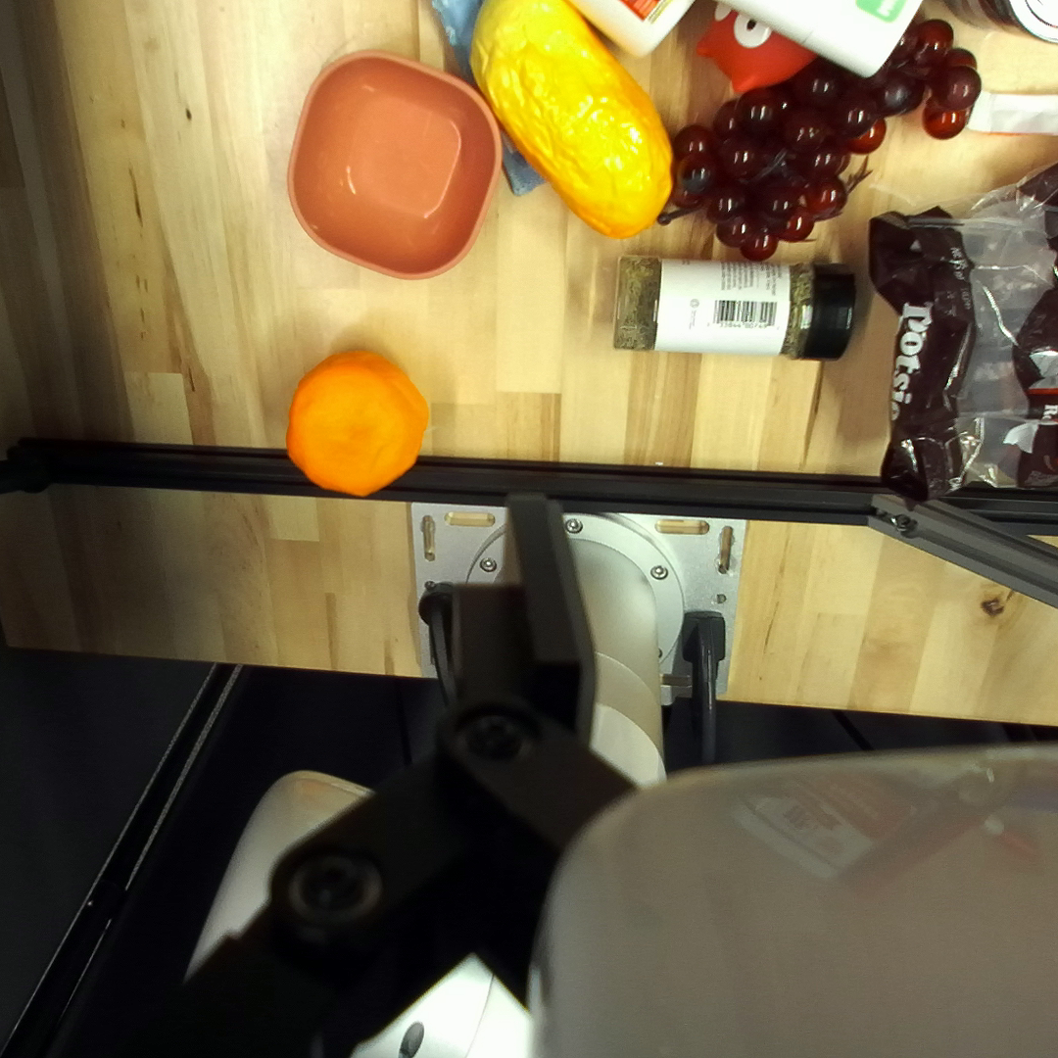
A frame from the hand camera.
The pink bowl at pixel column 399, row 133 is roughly 4 inches across.
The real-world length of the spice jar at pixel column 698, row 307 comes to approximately 4 inches.
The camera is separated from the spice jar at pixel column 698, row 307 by 19 inches.
